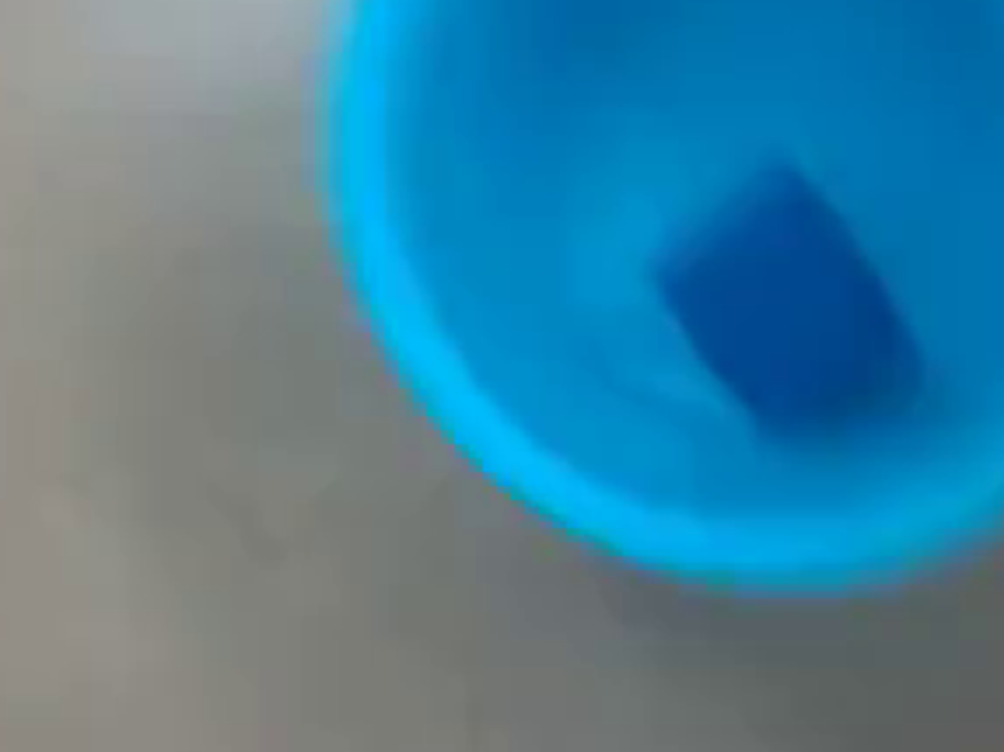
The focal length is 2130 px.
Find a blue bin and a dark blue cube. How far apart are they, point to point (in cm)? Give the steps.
Blue bin: at (750, 131), depth ≈ 31.7 cm
Dark blue cube: at (785, 295), depth ≈ 29.2 cm
Difference across the image ≈ 2.5 cm
Depth difference = 31.7 - 29.2 = 2.5 cm
Straight-line distance = √(difference across the image² + depth difference²) = √(2.5² + 2.5²) = 3.5 cm
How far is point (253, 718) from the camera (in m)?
0.338
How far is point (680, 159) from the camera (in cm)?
31.8
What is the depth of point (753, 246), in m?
0.292
